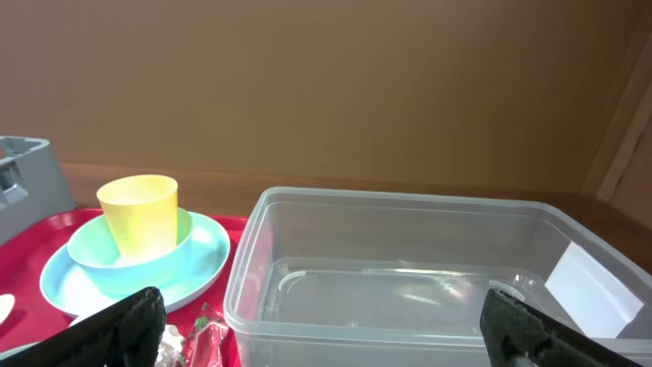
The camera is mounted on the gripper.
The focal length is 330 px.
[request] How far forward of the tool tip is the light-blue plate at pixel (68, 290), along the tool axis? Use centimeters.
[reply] approximately 17.5 cm
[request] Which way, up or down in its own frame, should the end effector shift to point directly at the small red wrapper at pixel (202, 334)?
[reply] down
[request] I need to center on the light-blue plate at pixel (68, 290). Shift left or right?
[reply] left
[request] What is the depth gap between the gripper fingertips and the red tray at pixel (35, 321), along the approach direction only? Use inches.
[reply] approximately 5.7 in
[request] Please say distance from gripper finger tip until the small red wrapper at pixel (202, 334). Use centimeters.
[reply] approximately 23.2 cm
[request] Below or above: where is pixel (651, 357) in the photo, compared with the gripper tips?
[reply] below
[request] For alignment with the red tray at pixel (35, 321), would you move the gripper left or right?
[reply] left
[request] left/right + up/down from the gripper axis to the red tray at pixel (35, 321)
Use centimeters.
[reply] left by 26.2 cm; down by 16.7 cm
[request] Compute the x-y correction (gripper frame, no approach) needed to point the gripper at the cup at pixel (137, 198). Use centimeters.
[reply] left by 19.5 cm; down by 8.6 cm
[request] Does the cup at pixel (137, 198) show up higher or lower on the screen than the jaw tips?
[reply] higher
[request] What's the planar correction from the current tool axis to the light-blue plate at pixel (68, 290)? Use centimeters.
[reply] left by 25.2 cm; down by 15.9 cm
